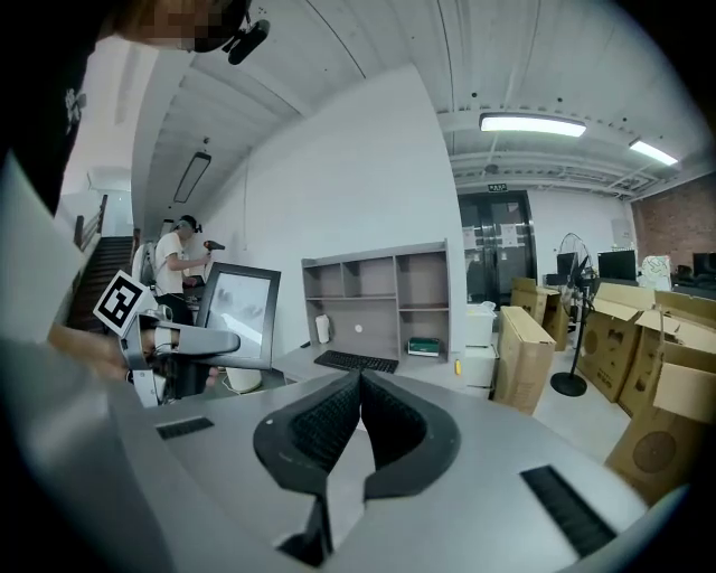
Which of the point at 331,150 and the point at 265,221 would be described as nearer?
the point at 331,150

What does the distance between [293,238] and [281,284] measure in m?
0.41

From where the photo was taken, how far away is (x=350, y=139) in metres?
0.99

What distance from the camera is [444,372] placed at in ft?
2.24

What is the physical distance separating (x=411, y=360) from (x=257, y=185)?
6.848 feet

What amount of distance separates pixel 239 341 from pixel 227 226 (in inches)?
94.41

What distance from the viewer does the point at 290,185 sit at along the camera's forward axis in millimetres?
1257

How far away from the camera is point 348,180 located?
1.03 metres

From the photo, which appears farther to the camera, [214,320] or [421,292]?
[421,292]

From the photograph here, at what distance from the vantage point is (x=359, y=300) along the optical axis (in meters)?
1.08

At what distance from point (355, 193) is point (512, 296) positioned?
325.6cm

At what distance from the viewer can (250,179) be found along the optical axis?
1.53 meters

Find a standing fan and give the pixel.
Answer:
(568, 385)

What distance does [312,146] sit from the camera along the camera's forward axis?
44.61 inches

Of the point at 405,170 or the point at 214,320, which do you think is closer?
the point at 214,320

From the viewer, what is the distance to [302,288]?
1270 millimetres

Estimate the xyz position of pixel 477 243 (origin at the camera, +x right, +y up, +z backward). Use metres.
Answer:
(2.421, 0.897, -3.041)

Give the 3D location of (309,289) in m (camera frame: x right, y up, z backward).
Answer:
(-0.350, -0.019, -1.127)
